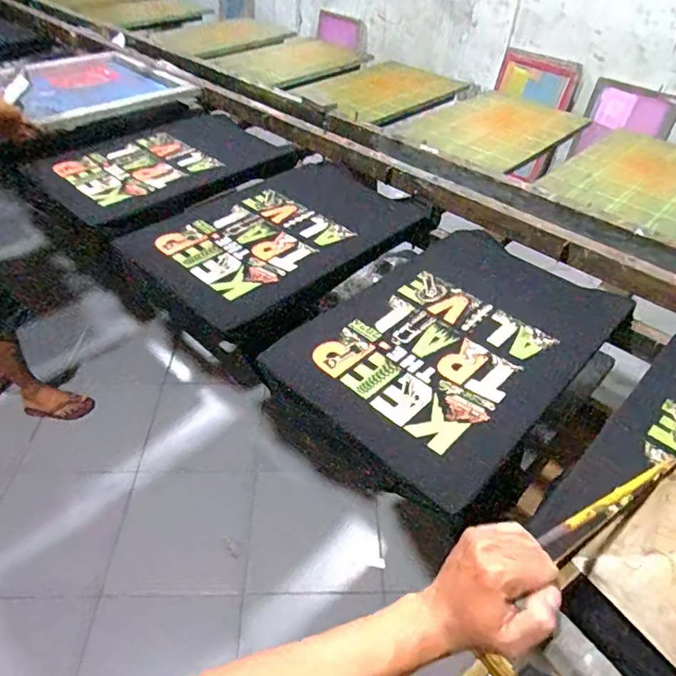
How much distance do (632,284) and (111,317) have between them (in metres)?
1.745

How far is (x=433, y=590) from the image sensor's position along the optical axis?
45.1cm

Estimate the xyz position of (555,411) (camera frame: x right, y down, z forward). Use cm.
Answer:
(34.3, 11.5, 80.5)

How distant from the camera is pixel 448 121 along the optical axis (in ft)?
5.669

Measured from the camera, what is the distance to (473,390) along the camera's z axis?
82.0 cm

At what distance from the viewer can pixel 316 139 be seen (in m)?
1.505

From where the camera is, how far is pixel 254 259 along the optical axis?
1062mm

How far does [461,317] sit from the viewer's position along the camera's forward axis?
0.954m

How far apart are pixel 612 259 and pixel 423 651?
0.928 meters

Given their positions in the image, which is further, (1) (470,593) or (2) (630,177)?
(2) (630,177)

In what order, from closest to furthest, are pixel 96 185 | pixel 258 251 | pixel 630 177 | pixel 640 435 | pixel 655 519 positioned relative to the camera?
pixel 655 519 → pixel 640 435 → pixel 258 251 → pixel 96 185 → pixel 630 177

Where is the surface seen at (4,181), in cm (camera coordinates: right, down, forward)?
(-95.1, -44.7, 145.8)

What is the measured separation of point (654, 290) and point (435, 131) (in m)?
0.884

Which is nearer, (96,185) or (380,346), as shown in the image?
(380,346)

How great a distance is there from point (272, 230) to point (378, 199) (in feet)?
1.068

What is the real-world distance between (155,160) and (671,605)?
1425mm

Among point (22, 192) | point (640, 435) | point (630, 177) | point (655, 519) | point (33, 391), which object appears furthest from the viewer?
point (33, 391)

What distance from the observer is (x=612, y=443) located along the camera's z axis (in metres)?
0.761

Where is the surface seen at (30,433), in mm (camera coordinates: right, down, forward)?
(-1148, 355, 1906)

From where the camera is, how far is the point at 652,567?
0.542 m

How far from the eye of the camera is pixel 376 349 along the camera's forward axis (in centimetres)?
88.6

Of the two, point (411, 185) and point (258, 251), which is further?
point (411, 185)

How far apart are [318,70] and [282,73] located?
174 millimetres
